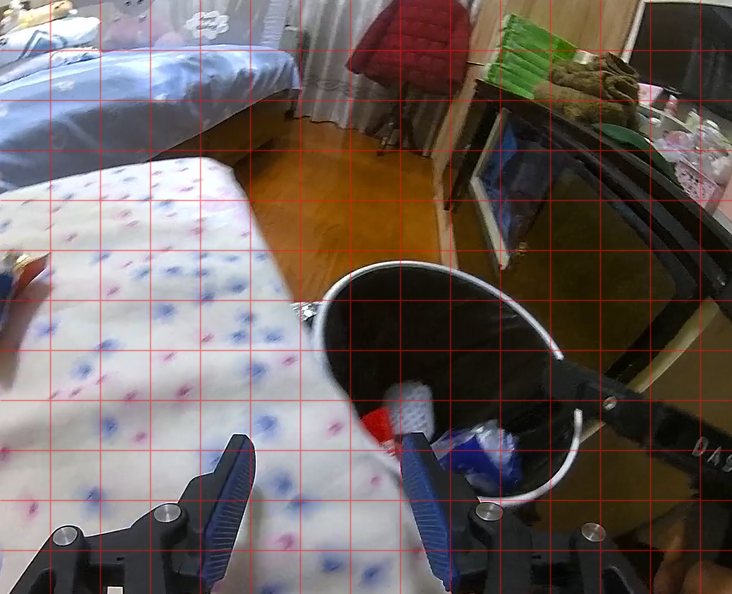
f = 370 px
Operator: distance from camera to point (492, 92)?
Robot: Estimated at 106.4 centimeters.
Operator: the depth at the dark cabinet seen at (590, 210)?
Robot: Looks like 41.9 centimeters.
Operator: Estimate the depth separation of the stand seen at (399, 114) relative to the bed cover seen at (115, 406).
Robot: by 197.7 centimeters
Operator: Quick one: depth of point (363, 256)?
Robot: 117.2 centimeters, roughly.
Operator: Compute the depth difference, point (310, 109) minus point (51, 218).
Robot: Roughly 208.2 centimeters farther from the camera.
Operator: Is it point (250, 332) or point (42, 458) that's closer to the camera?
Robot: Pretty sure it's point (42, 458).
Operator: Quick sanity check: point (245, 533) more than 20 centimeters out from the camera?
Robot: No
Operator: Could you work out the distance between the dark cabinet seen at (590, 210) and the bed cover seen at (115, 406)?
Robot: Looks like 53.1 centimeters.
